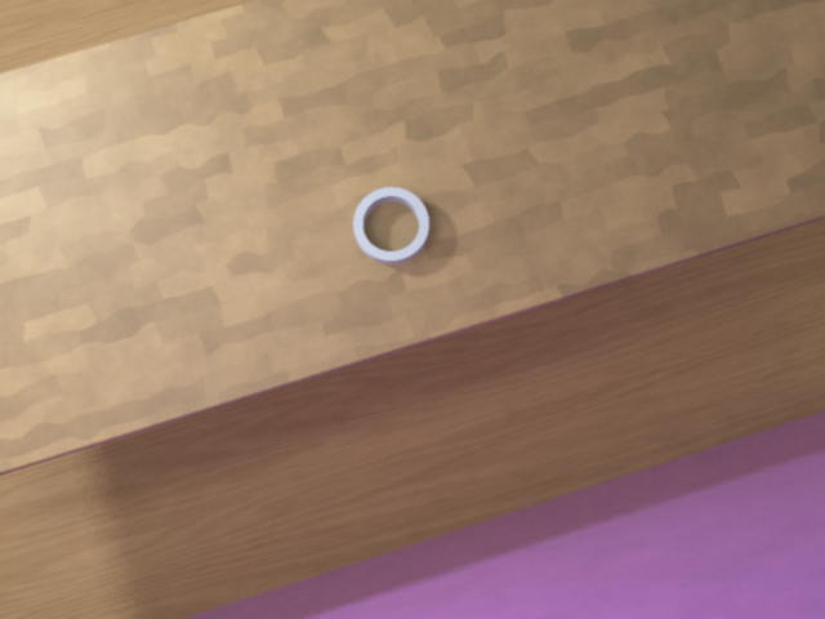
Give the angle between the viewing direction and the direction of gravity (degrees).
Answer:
9 deg
